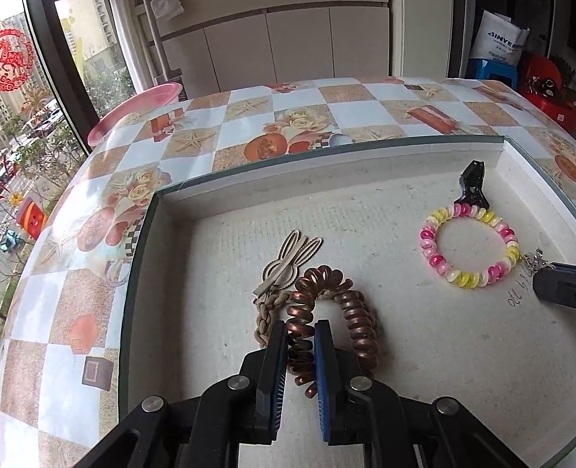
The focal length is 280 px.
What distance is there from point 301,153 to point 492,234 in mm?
142

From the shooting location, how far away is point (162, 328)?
0.457 ft

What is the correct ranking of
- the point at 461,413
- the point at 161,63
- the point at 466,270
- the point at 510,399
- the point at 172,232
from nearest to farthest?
the point at 461,413 < the point at 510,399 < the point at 466,270 < the point at 172,232 < the point at 161,63

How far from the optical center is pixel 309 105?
0.311 m

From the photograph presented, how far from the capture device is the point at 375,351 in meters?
0.111

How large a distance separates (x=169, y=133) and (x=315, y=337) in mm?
314

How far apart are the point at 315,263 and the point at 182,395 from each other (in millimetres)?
104

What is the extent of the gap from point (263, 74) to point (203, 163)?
1217mm

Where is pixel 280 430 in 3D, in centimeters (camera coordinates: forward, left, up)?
(10.3, 0.5, -8.8)

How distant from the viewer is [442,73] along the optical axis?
1072mm

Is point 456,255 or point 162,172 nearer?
point 456,255

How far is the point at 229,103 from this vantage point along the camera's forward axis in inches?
14.08

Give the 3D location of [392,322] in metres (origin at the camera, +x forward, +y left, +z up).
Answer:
(0.129, -0.052, -0.044)

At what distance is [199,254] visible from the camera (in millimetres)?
179

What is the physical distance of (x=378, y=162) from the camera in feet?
0.621

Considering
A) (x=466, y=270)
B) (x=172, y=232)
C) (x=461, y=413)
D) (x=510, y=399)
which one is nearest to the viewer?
(x=461, y=413)

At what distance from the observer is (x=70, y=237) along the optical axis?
208 millimetres

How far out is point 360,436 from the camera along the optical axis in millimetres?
60

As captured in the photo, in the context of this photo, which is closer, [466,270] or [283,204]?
[466,270]

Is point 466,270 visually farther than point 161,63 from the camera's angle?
No

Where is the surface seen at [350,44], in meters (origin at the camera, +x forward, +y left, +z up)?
(1.111, -0.287, 0.929)

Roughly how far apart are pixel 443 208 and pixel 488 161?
3.58 inches

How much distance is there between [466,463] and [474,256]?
0.136 metres
